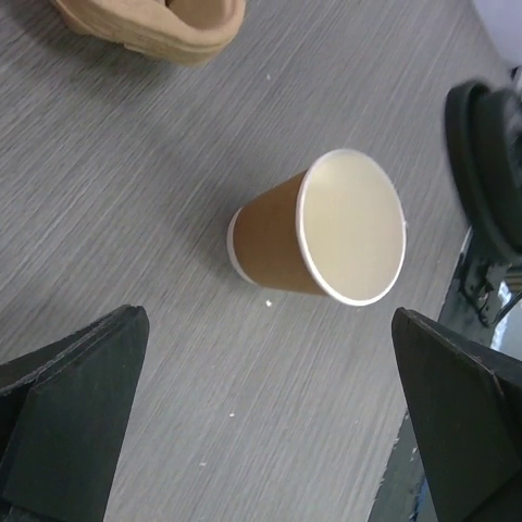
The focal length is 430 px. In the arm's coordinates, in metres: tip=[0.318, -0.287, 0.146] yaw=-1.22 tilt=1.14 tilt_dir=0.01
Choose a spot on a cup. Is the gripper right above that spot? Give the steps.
Cup: pixel (332, 203)
Spot straight below the gripper: (138, 320)
Gap right in the picture ~ 0.097 m
Gap up in the picture ~ 0.073 m
Picture right, in the arm's axes = (cos(yaw), sin(yaw)) = (cos(-1.22), sin(-1.22)) = (0.344, -0.939)
Picture up, in the arm's axes = (-sin(yaw), cos(yaw)) = (0.939, 0.344)
Move = gap right * picture right + gap up * picture up = 0.097 * (0.344, -0.939) + 0.073 * (0.939, 0.344) = (0.102, -0.066) m
Goal = tip + move = (0.318, -0.287) + (0.102, -0.066) = (0.420, -0.353) m
Length of the move = sqrt(0.102**2 + (-0.066)**2) = 0.121 m
Lined up (within 0.02 m)? 0.121 >= 0.02, so no
